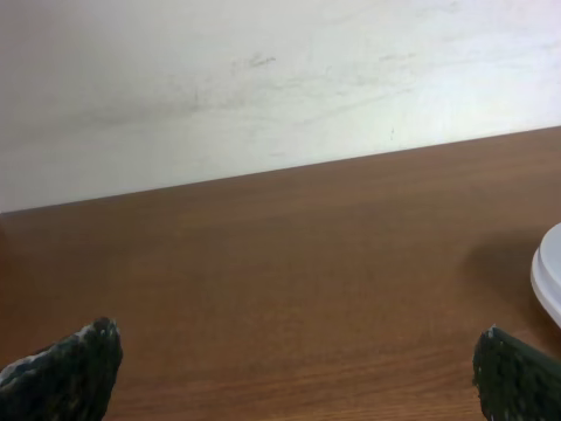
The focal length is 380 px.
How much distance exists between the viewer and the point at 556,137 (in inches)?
21.40

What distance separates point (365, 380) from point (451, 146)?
1.453ft

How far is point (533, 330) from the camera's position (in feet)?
0.89

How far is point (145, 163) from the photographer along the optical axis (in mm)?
643

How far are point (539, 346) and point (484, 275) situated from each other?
0.266 ft

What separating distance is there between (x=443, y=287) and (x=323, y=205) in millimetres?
206

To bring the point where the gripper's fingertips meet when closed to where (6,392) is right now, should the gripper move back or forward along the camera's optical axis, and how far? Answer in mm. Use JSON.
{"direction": "back", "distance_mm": 32}

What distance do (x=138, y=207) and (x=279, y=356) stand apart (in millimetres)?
396

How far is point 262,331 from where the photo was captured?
1.082ft

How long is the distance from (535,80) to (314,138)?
34.7 centimetres

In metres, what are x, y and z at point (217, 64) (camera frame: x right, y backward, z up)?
(-0.091, -0.563, 0.213)

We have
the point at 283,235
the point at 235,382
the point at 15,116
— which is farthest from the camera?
the point at 15,116

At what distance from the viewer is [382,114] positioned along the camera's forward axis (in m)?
0.58

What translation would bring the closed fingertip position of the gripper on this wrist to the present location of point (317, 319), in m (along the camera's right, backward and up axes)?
(0.027, -0.233, -0.061)

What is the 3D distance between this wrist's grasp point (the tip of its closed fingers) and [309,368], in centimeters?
21.1

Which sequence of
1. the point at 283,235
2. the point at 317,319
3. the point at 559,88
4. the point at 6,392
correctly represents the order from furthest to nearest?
the point at 559,88 > the point at 283,235 > the point at 317,319 > the point at 6,392

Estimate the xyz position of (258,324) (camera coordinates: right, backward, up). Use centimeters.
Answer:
(-1.9, -33.8, -10.1)

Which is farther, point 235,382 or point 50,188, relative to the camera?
point 50,188

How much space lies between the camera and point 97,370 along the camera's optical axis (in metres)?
0.09

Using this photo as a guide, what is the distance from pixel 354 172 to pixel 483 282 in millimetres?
280

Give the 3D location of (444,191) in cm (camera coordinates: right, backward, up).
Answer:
(21.0, -47.2, 2.5)

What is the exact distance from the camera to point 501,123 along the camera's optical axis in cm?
58.1

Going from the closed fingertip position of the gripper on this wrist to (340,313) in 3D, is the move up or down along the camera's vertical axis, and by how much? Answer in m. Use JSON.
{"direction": "down", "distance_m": 0.056}

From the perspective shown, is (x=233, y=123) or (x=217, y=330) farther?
(x=233, y=123)

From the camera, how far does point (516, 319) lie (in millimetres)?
284

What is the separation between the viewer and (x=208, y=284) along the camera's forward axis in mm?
403

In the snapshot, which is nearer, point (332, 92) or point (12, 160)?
point (332, 92)
